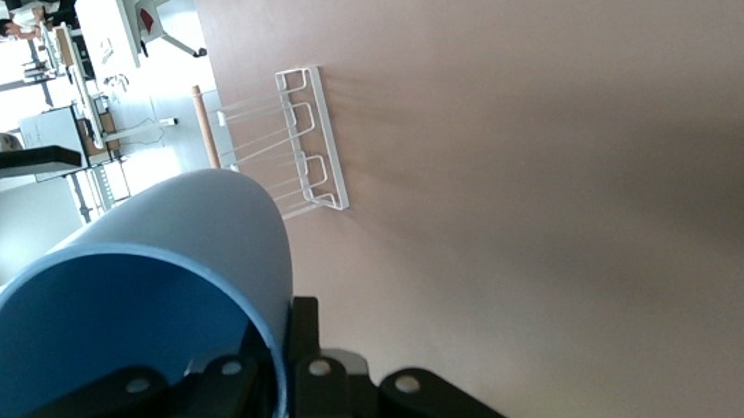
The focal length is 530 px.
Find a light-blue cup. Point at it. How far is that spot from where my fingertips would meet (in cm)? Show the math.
Where the fingertips would meet: at (290, 329), depth ≈ 16.4 cm
Light-blue cup: at (162, 284), depth ≈ 21.3 cm
Ahead = object depth − fingertip depth = 21.3 − 16.4 = 4.9 cm
Right of the fingertips ≈ -5.5 cm
Down from the fingertips ≈ 0.0 cm
Straight-line distance = √(ahead² + right² + down²) = √(4.9² + (-5.5)² + 0.0²) = 7.4 cm
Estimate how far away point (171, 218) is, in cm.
14.3
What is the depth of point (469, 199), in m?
0.59
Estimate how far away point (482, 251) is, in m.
0.59
